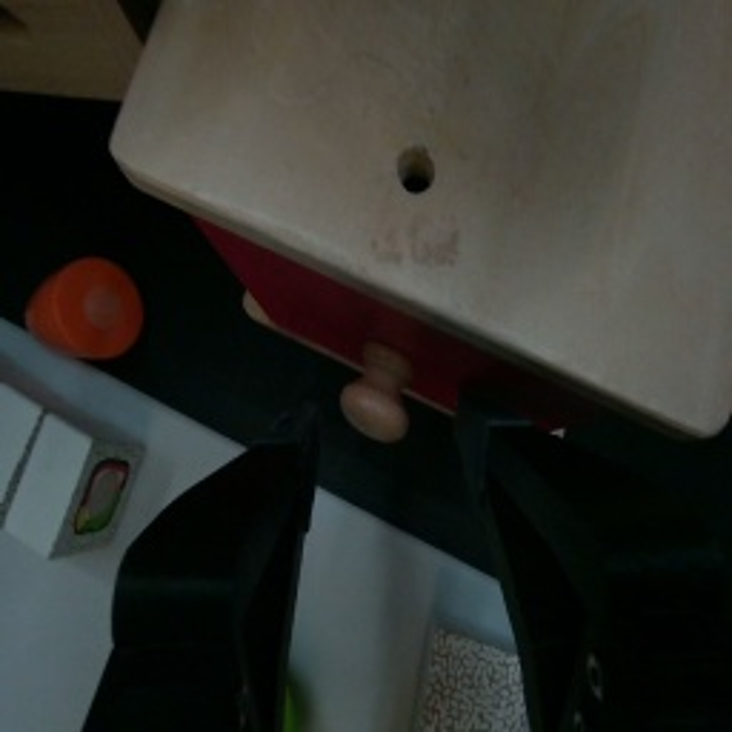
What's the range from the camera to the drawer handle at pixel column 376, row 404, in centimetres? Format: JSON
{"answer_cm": 11.6}
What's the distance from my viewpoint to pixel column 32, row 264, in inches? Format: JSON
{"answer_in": 7.4}
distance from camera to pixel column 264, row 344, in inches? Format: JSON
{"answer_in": 7.0}
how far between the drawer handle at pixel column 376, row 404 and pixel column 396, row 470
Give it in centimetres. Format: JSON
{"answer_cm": 5.6}
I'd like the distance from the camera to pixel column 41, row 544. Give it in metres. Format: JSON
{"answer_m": 0.145}
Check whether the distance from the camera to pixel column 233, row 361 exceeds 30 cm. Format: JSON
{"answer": false}
